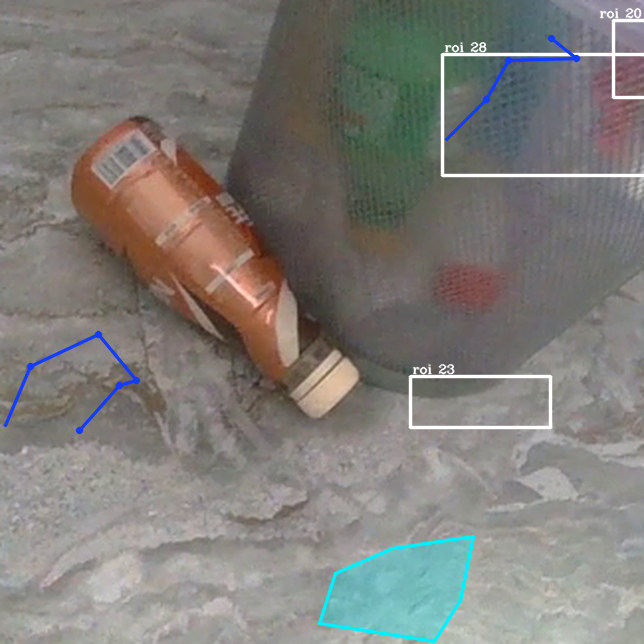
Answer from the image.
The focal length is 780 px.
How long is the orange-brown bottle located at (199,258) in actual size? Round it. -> My estimate is 16 cm.
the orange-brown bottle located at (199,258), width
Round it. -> It's about 5 cm across.
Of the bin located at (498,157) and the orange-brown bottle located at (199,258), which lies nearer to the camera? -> The bin.
